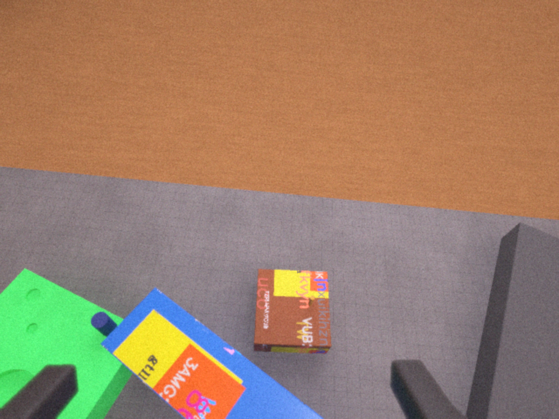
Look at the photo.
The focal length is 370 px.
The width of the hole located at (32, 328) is 1 cm.
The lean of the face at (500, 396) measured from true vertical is 90 degrees.
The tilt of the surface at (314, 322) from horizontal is 0 degrees.
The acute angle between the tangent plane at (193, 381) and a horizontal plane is 0 degrees.
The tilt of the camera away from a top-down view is 34 degrees.
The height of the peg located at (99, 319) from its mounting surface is 3 cm.
